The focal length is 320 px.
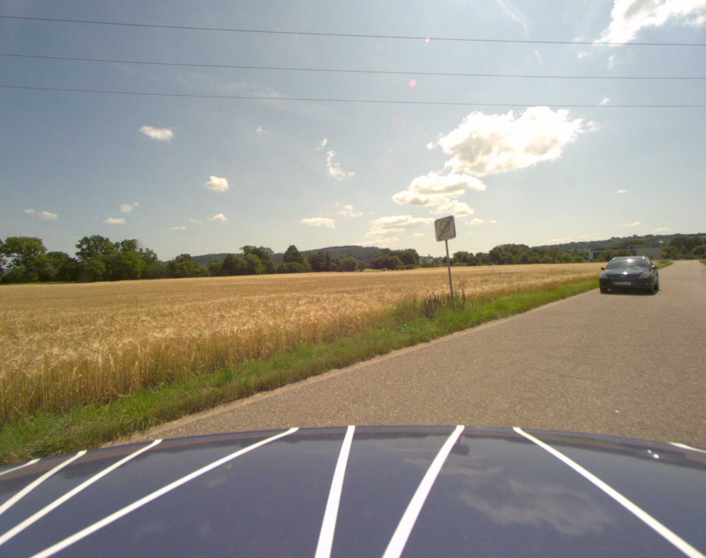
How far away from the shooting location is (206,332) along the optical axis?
6.36m

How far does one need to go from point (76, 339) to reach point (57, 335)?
2.58 ft

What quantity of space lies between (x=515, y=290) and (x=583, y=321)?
211 inches

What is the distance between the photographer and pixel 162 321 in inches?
292

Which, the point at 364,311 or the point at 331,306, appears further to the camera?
the point at 331,306

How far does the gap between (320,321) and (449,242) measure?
178 inches

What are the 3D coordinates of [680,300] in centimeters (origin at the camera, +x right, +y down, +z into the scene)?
(1230, 79, 1221)

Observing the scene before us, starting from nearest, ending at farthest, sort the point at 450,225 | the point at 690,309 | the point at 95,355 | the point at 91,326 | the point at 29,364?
the point at 29,364 → the point at 95,355 → the point at 91,326 → the point at 450,225 → the point at 690,309

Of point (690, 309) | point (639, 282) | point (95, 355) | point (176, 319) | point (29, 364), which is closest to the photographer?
point (29, 364)

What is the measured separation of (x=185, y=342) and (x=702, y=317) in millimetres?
12759

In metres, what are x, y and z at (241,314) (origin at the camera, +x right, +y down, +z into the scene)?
(-2.77, 0.86, 8.05)

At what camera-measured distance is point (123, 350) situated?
4882 millimetres

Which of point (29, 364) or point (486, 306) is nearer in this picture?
point (29, 364)

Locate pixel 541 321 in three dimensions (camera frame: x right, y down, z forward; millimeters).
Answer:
(5147, 1142, 8870)

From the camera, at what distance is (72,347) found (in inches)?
209

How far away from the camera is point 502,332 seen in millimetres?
7780

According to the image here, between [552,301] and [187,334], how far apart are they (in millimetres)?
11764

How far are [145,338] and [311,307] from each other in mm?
4666

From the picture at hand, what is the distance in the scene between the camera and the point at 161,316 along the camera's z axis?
27.5 ft

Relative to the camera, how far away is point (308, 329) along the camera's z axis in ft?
22.9

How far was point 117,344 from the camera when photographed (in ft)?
17.9

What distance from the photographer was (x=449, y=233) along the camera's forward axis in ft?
30.4

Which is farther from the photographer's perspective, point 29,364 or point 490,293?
point 490,293
